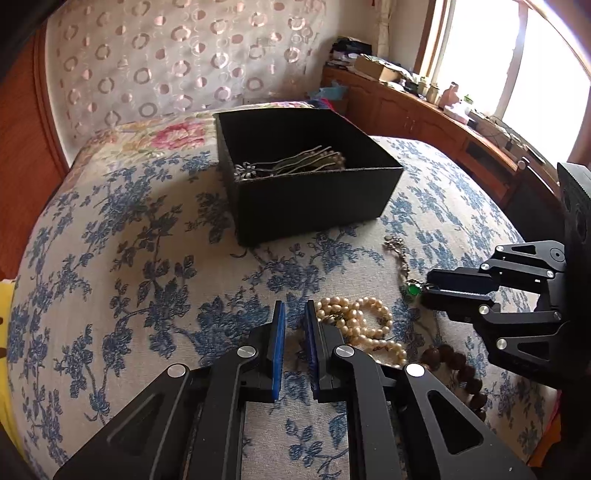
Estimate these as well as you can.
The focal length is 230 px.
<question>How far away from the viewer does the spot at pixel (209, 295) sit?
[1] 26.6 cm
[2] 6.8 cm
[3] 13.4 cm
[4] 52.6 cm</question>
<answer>3</answer>
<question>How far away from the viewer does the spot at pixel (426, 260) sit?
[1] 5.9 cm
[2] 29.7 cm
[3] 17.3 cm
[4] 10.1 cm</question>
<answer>3</answer>
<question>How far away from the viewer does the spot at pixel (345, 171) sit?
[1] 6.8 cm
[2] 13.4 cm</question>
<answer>2</answer>
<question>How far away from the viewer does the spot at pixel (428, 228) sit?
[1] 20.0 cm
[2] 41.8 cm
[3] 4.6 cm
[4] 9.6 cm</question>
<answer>1</answer>
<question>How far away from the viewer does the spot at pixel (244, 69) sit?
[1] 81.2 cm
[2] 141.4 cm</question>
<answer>2</answer>
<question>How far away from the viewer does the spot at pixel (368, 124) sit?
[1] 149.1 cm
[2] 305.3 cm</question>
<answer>1</answer>
